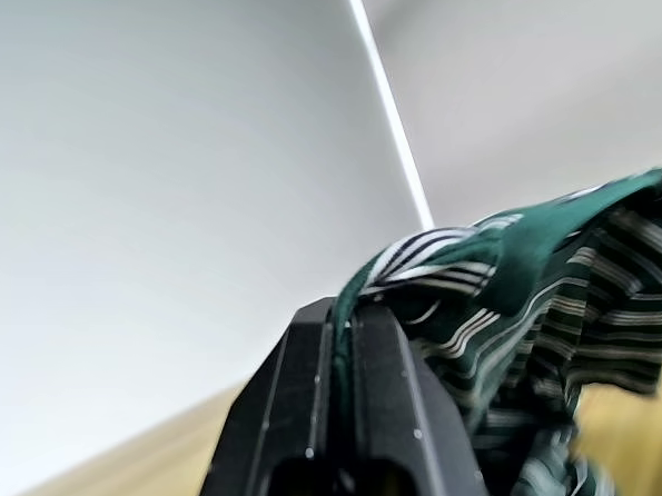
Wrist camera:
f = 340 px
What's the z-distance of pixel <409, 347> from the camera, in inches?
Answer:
roughly 2.6 inches
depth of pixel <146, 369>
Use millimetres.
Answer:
roughly 603 millimetres
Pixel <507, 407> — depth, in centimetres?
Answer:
roughly 14.1 centimetres
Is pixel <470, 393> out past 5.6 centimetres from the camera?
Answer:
yes
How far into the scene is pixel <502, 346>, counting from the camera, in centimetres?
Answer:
roughly 9.9 centimetres
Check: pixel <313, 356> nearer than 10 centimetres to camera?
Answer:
yes
